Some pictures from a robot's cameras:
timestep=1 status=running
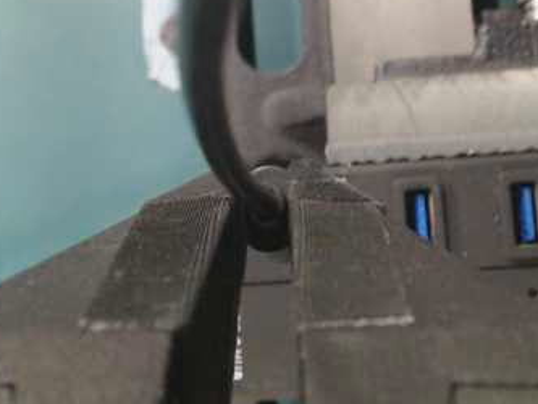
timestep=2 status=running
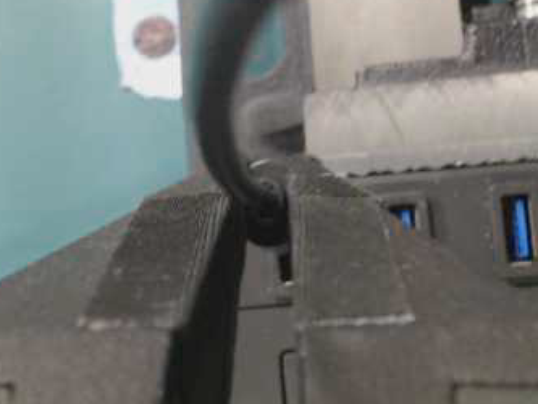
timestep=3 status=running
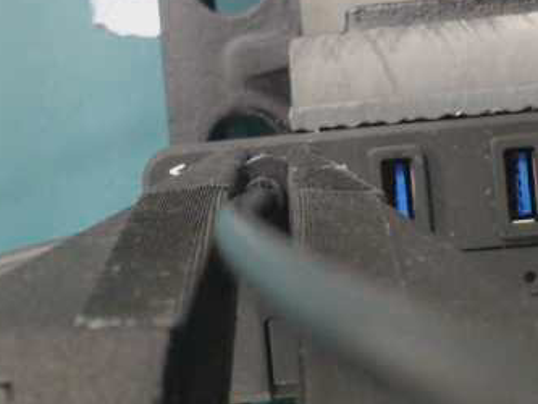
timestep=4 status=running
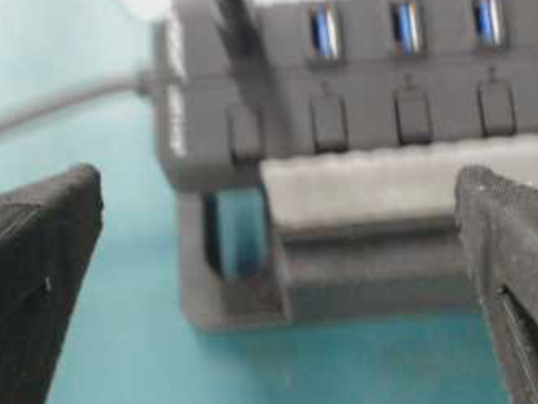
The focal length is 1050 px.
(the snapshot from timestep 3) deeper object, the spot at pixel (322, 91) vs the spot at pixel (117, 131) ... The spot at pixel (117, 131).
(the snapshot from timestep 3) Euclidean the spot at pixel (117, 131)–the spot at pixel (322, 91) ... 7 centimeters.
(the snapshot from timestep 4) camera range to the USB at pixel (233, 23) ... 25 centimeters.
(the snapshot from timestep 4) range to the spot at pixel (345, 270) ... 25 centimeters.
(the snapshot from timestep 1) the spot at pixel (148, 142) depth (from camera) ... 27 centimeters.
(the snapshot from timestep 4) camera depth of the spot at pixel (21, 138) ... 33 centimeters.
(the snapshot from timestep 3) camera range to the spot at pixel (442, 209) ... 18 centimeters.
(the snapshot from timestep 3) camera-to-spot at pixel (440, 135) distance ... 18 centimeters.
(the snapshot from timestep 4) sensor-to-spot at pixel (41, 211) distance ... 13 centimeters.
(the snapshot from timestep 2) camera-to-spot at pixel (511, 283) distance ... 19 centimeters.
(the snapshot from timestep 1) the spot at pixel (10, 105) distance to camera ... 28 centimeters.
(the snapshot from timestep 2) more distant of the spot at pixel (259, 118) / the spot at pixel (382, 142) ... The spot at pixel (259, 118).
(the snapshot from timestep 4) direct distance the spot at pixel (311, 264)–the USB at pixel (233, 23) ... 6 centimeters.
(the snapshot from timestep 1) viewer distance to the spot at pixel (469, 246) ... 20 centimeters.
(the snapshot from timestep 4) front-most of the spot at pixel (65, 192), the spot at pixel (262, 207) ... The spot at pixel (65, 192).
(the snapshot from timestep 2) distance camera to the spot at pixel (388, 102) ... 20 centimeters.
